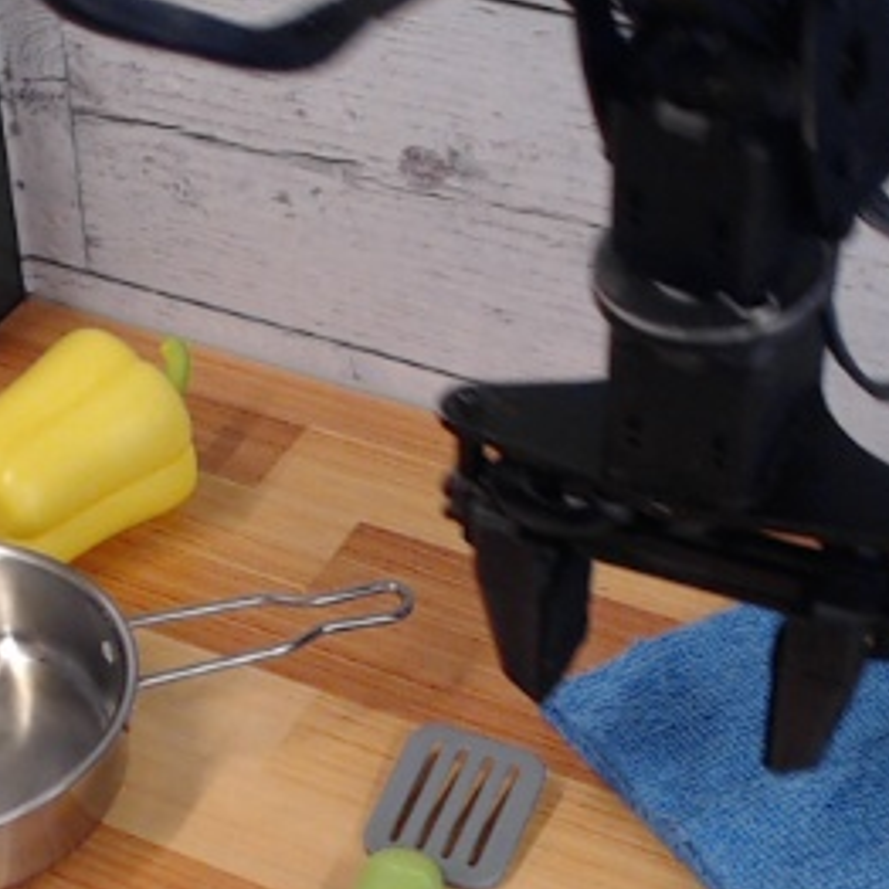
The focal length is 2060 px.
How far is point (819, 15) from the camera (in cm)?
29.5
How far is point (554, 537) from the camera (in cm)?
41.1
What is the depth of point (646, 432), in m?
0.372
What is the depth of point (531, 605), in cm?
41.5
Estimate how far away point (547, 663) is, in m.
0.433
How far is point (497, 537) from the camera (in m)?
0.406
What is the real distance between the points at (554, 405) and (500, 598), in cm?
4.2
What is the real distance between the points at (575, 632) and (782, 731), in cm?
5.6
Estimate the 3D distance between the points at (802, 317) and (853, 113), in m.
0.036
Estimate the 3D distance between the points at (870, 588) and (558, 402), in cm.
7.0
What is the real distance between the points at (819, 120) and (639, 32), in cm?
4.4
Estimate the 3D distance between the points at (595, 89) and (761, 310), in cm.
4.5
